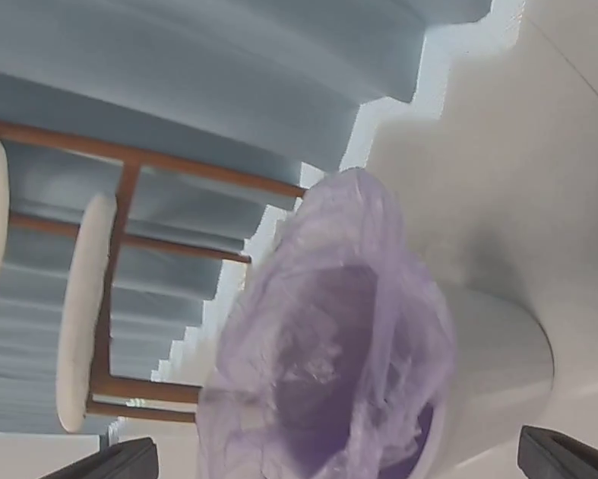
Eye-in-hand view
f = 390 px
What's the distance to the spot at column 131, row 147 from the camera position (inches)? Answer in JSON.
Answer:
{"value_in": 25.5}
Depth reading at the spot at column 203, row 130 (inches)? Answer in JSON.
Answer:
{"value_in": 27.4}
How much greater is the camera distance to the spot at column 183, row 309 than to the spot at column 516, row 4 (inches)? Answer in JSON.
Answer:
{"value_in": 27.4}
